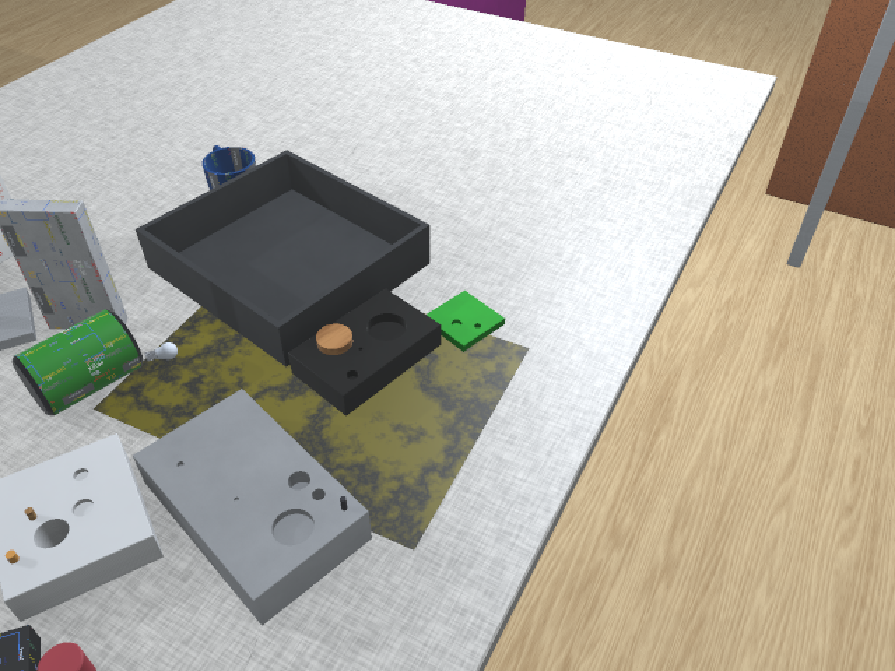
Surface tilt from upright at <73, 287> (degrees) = 0
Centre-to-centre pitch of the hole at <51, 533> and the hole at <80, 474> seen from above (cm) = 6
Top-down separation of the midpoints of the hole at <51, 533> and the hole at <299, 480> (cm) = 22
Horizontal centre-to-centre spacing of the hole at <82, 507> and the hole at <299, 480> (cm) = 20
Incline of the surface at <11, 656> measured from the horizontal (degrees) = 0
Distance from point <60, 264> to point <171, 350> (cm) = 15
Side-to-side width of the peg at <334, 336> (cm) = 4
